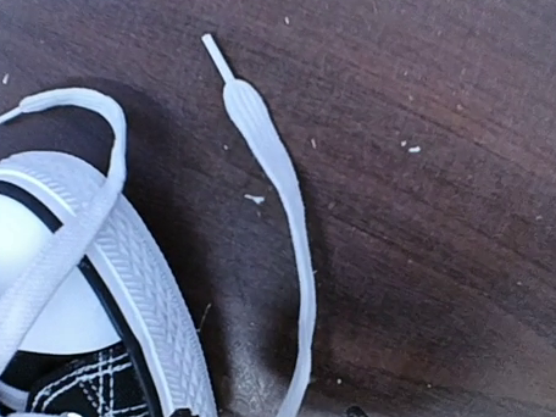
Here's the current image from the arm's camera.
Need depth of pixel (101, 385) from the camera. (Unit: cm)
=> Pixel (101, 385) appears at a camera distance of 9.4 centimeters.
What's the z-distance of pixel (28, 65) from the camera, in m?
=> From the viewpoint of this photo, pixel (28, 65) is 0.140 meters away.
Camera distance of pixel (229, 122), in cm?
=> The camera sees pixel (229, 122) at a depth of 12.3 centimeters.
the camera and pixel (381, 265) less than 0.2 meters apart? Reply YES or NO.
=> YES
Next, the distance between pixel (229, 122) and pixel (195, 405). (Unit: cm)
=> The Euclidean distance from pixel (229, 122) to pixel (195, 405) measures 8.4 centimeters.
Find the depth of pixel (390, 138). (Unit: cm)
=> Looking through the camera, pixel (390, 138) is about 11.3 centimeters away.
